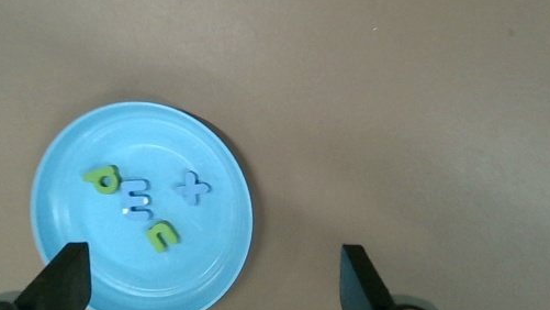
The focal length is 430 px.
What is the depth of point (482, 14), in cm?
34.9
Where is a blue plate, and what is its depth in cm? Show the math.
Position in the image: (148, 283)
Edges: (66, 129), (221, 295)
Size in the image = √((221 − 66)² + (295 − 129)²) = 227 px
Real size ≈ 19.8 cm
Depth = focal length × real size / size in the image = 430 × 19.8 / 227 = 37.5 cm
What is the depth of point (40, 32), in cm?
39.1
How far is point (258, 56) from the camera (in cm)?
37.1
